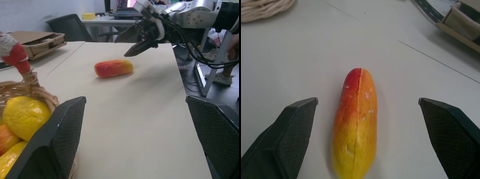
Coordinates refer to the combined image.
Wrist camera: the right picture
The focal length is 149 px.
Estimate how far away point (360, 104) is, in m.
0.14
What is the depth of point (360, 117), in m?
0.14
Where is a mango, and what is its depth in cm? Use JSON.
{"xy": [354, 123], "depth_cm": 13.1}
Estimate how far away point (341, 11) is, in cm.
33.7
